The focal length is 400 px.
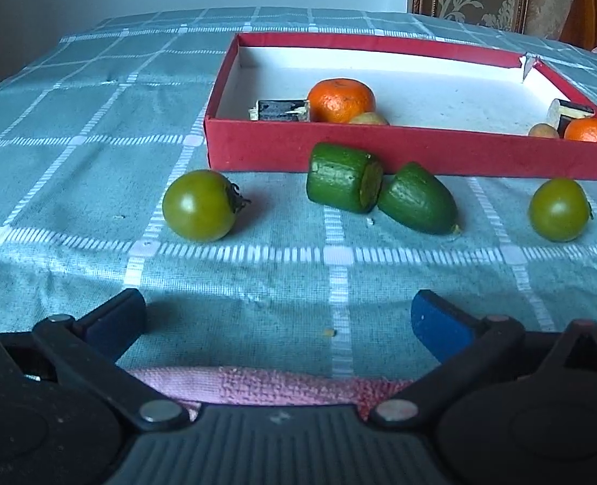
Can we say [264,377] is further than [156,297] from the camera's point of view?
No

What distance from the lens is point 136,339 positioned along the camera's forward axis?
13.3 centimetres

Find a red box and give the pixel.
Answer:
(417, 154)

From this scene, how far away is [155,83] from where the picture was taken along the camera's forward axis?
13.18 inches

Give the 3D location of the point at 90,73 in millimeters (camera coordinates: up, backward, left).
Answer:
(172, -354, 218)

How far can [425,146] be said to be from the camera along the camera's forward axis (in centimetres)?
21.4

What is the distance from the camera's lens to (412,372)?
139 mm

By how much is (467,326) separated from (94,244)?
16.6 cm

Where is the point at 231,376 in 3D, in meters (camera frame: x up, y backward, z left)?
(-0.043, -0.122, 0.021)

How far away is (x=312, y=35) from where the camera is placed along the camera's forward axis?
343 millimetres

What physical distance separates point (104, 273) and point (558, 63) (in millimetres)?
653

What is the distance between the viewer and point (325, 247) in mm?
185

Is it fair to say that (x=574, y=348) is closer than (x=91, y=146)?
Yes

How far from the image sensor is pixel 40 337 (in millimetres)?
80

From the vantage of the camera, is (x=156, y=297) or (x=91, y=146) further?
(x=91, y=146)

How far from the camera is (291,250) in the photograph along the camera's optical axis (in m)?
0.183

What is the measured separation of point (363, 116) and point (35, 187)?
0.675 feet

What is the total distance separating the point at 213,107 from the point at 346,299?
139 mm
